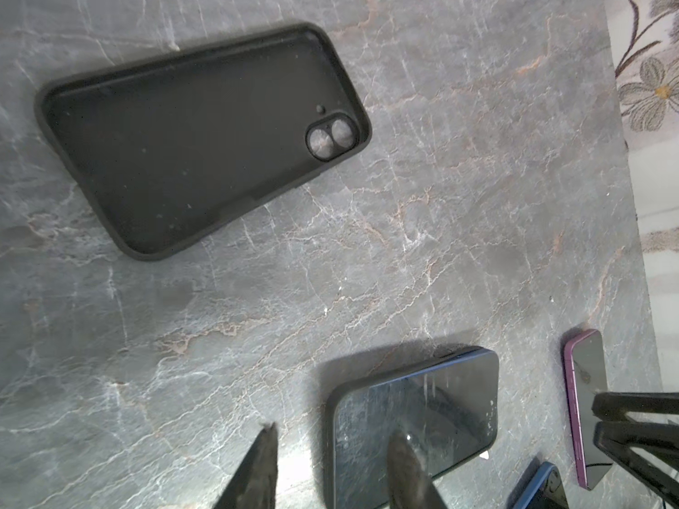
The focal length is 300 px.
<question>Estimate how far from the lens the black case is. Give it in inches.</question>
<answer>5.8</answer>
<question>Check the length of the black case. Give it in inches.</question>
<answer>6.1</answer>
